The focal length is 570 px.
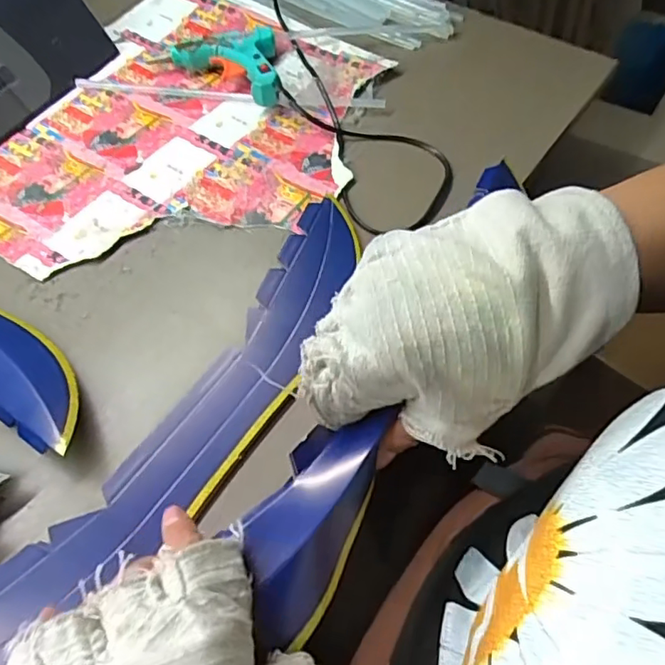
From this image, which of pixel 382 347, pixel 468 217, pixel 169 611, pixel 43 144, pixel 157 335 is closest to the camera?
pixel 169 611

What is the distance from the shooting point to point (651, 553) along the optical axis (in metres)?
0.193

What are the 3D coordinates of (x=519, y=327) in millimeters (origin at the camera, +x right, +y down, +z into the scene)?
(84, -2, 256)

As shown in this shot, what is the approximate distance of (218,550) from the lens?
0.774ft

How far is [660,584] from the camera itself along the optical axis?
0.606 feet

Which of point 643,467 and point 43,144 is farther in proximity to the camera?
point 43,144

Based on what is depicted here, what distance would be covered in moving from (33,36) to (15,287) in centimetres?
29.3

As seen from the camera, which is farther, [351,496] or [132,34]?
[132,34]

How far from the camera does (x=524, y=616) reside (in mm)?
200

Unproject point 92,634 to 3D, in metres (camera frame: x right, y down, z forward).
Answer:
(-0.090, 0.113, 0.213)

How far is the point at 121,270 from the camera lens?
1.463ft

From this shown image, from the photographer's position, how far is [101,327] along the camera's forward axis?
0.420m

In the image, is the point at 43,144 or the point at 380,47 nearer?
the point at 43,144

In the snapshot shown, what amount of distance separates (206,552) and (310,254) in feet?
0.831

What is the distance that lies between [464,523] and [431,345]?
0.677ft

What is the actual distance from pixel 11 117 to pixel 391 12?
40.6 centimetres

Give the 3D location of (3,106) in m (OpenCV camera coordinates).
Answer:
(-0.308, -0.212, 0.530)

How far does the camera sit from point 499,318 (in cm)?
25.9

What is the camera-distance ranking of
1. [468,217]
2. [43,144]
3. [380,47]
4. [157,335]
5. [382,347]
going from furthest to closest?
[380,47] → [43,144] → [157,335] → [468,217] → [382,347]

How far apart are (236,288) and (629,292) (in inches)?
10.61

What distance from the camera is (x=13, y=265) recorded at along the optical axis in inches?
17.63

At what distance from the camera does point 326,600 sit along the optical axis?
25.7 centimetres

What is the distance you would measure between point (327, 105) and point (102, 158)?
21.3 centimetres
